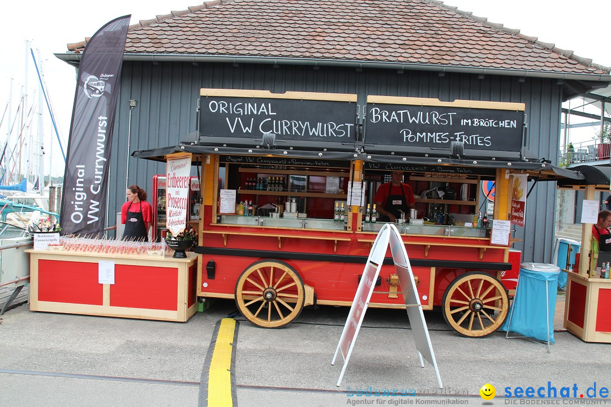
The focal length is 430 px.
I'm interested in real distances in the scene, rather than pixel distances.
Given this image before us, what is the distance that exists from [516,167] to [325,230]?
8.31ft

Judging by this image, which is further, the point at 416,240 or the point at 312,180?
the point at 312,180

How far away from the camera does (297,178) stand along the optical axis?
786 cm

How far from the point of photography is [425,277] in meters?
5.83

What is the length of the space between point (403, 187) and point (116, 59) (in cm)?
511

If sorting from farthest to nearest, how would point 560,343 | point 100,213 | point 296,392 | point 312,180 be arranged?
point 312,180 → point 100,213 → point 560,343 → point 296,392

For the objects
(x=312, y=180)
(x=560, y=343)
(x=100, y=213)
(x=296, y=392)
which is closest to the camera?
(x=296, y=392)

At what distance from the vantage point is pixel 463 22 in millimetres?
10078

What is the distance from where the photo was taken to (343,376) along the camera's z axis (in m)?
4.29

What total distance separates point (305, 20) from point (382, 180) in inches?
172

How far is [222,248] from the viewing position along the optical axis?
5.92 m

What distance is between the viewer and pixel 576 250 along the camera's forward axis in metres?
8.95

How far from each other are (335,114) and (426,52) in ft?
13.1

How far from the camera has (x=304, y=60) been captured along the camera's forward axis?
27.6 feet

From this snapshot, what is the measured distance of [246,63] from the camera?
8.49 m

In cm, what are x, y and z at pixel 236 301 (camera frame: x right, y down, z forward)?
(-92, 131, 577)

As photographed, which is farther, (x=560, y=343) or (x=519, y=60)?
(x=519, y=60)

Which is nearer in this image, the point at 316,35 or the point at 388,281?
the point at 388,281

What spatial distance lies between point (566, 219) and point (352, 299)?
65.1 ft

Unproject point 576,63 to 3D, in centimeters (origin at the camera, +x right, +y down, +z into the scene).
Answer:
(541, -281, 860)

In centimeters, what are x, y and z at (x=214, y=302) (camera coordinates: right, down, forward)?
(-142, 155, 675)

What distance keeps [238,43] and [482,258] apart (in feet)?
20.4

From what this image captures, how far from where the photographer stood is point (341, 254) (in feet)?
19.2
